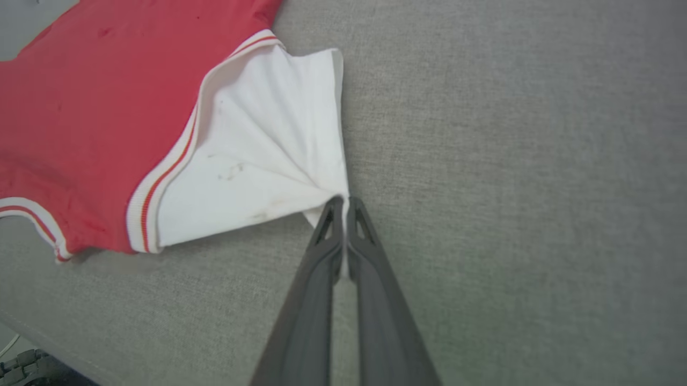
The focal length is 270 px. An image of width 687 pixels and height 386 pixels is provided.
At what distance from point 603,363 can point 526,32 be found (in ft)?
0.591

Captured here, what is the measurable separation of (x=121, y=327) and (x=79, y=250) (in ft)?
0.198

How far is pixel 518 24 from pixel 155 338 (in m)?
0.280

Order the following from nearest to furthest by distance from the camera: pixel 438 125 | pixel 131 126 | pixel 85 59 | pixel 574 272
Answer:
pixel 574 272, pixel 438 125, pixel 131 126, pixel 85 59

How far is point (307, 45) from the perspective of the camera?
0.180 metres

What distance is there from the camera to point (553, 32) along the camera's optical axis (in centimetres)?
15.7

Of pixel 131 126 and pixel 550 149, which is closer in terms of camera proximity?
pixel 550 149

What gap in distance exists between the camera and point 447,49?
161 mm

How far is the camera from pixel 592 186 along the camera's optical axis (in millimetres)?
118

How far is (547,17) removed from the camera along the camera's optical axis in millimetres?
163

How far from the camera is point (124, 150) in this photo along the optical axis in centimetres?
17.5

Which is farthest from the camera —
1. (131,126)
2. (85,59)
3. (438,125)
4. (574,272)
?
(85,59)

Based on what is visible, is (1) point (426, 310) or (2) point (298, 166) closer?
(1) point (426, 310)

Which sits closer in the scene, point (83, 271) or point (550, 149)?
point (550, 149)

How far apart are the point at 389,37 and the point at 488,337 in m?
0.178

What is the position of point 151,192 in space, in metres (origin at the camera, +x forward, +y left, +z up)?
(0.151, 0.111, -0.002)

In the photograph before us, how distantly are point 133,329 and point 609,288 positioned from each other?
227 millimetres

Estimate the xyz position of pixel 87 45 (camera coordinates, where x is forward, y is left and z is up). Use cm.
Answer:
(23.3, 24.0, 13.6)

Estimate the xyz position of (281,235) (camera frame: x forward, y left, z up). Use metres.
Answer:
(0.134, 0.031, -0.023)

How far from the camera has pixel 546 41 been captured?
0.506ft

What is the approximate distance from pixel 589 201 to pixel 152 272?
0.732ft

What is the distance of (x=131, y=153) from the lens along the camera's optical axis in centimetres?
17.2

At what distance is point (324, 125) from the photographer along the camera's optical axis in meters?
0.143
